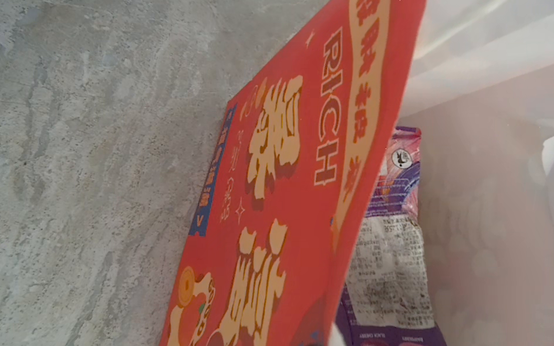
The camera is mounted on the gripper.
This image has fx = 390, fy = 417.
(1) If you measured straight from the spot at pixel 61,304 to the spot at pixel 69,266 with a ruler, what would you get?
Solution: Approx. 2.3 cm
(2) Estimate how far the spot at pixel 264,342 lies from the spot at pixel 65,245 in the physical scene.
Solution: Approx. 23.0 cm
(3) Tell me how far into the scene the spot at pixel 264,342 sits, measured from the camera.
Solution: Approx. 12.3 cm
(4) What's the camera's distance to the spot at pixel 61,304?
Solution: Approx. 29.7 cm
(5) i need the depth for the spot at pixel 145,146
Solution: Approx. 33.2 cm
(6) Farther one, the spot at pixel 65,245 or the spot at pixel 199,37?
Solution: The spot at pixel 199,37
